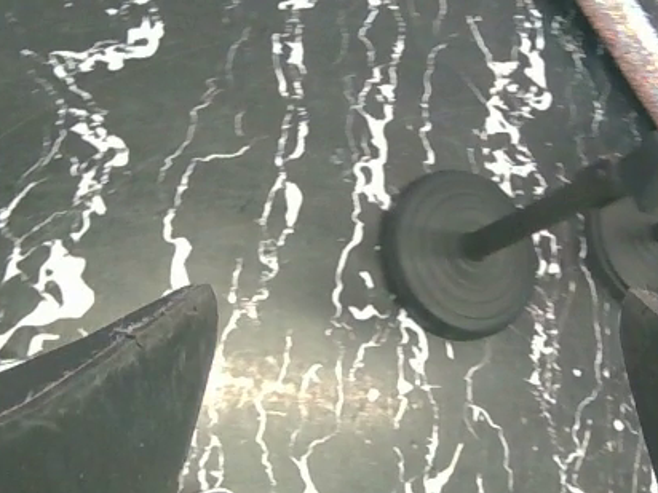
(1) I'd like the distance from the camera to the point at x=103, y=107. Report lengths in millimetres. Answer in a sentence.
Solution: The point at x=103, y=107 lies at roughly 393 millimetres from the camera.
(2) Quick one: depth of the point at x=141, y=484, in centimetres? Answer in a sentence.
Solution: The depth of the point at x=141, y=484 is 12 centimetres.
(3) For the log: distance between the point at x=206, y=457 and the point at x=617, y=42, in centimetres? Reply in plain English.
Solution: Straight-line distance, the point at x=206, y=457 to the point at x=617, y=42: 44 centimetres.
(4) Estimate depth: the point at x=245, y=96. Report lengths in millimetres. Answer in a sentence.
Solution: The point at x=245, y=96 lies at roughly 427 millimetres from the camera.
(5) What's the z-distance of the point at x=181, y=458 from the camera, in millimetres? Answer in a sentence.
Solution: The distance between the lens and the point at x=181, y=458 is 137 millimetres.
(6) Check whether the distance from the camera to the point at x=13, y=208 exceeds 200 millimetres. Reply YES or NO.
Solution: YES
